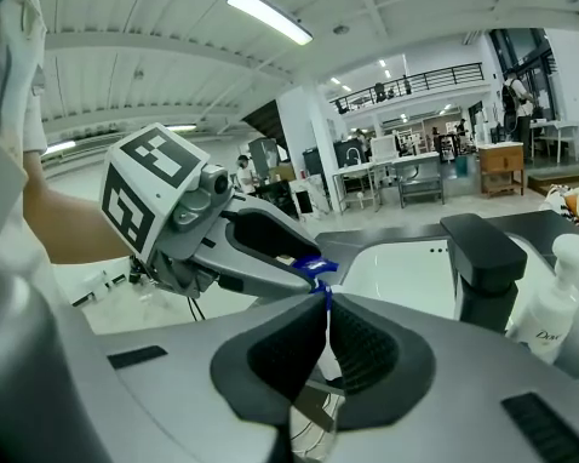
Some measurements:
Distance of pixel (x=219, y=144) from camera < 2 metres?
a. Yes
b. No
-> b
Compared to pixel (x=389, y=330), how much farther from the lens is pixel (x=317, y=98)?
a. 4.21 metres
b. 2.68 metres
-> b
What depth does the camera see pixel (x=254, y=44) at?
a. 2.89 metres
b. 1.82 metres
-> b
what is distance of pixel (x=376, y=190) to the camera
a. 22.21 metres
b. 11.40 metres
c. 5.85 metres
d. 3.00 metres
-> d
